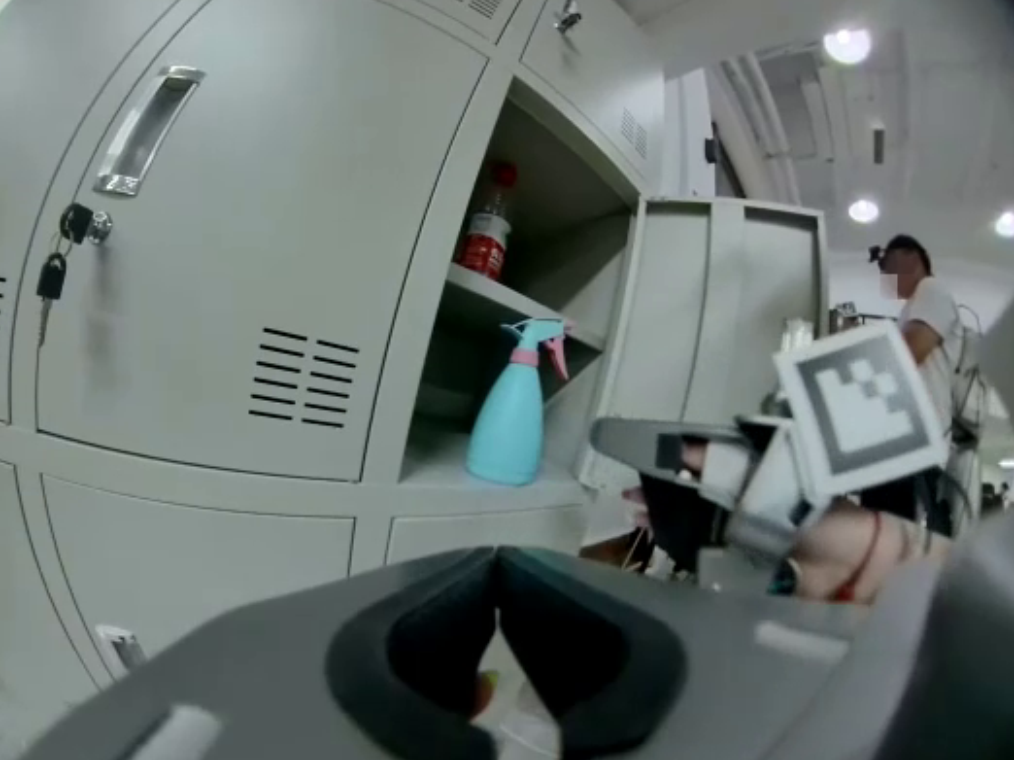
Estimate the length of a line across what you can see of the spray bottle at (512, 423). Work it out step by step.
Actual size ≈ 18.5 cm
Edges: (494, 483), (545, 320)
Size in pixels = sqrt((545 - 494)^2 + (483 - 320)^2) = 171 px
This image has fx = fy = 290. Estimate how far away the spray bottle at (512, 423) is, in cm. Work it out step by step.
Distance = focal length * actual size / size in pixels = 290 * 18.5 / 171 = 31.4 cm
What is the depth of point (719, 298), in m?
0.280
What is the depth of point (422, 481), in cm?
24.7
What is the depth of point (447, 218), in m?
0.206
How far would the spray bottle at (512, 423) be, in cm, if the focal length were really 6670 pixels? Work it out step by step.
Distance = focal length * actual size / size in pixels = 6670 * 18.5 / 171 = 721.6 cm
